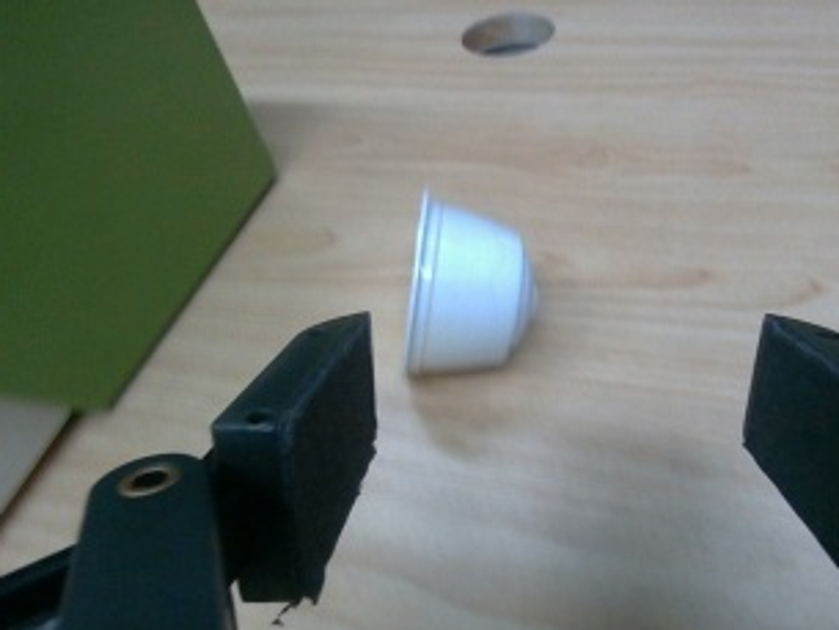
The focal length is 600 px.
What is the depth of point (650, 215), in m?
0.213
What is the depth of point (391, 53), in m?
0.318
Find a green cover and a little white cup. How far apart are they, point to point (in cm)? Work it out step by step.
Green cover: at (97, 163), depth ~ 17.0 cm
Little white cup: at (471, 290), depth ~ 16.2 cm
Gap in the image plane ~ 11.4 cm
Depth gap = 17.0 - 16.2 = 0.8 cm
Total distance = sqrt(gap in the image plane**2 + depth gap**2) = sqrt(11.4**2 + 0.8**2) = 11.4 cm
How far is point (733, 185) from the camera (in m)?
0.218
